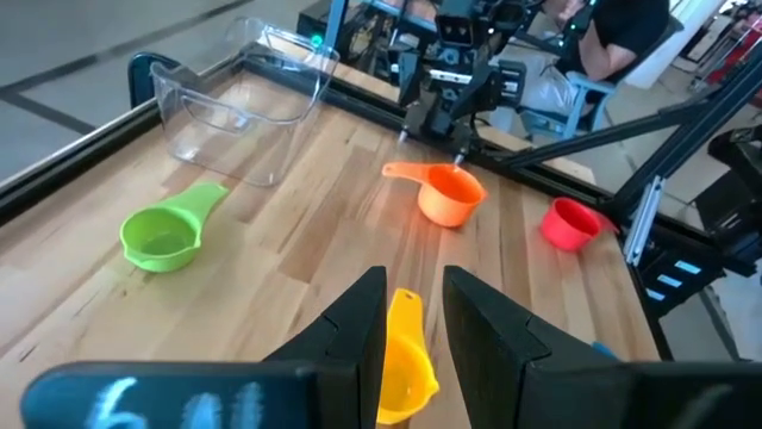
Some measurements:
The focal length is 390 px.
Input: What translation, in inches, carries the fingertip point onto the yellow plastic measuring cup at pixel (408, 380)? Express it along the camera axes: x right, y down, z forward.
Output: (0.5, 4.9, 9.0)
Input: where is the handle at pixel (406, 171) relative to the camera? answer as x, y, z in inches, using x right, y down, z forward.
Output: (1.2, -2.6, 20.9)
